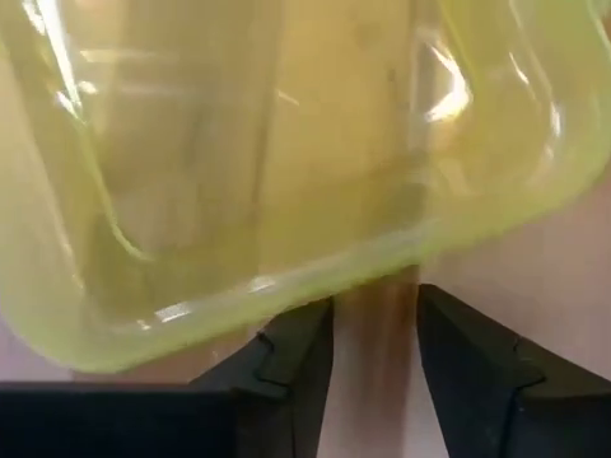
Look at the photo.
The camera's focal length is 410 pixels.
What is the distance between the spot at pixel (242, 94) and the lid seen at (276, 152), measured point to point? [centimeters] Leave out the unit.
1.7
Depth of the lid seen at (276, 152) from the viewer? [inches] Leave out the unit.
4.3
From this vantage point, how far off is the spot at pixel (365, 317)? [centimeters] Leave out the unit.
10.4
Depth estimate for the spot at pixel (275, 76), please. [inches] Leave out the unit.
4.3
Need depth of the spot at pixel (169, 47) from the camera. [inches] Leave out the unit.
4.4
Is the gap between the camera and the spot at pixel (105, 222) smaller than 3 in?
No.
